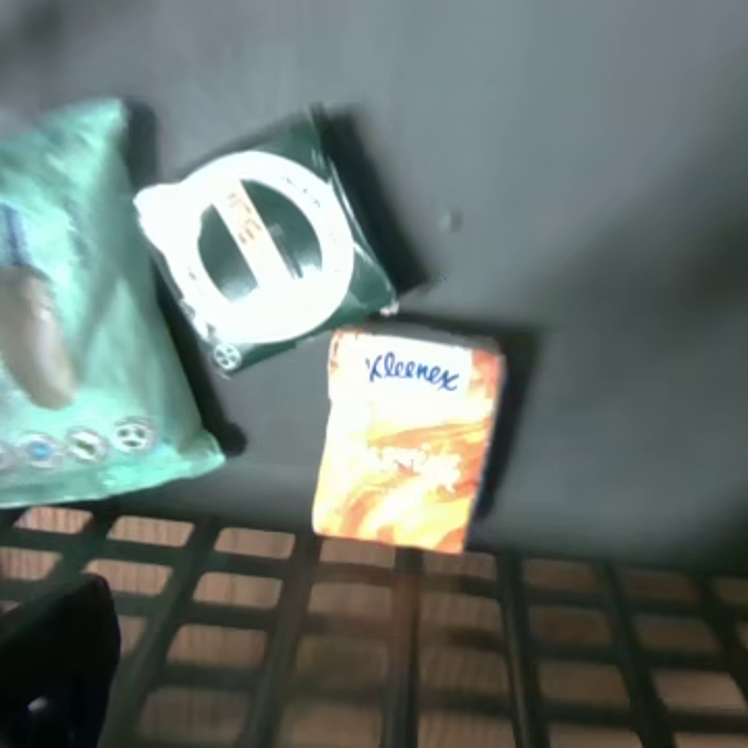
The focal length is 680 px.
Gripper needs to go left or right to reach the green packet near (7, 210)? left
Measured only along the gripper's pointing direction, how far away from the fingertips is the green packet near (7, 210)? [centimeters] 12.2 cm
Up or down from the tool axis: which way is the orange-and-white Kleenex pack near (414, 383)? down
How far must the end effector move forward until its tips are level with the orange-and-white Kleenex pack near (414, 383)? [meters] 0.119 m
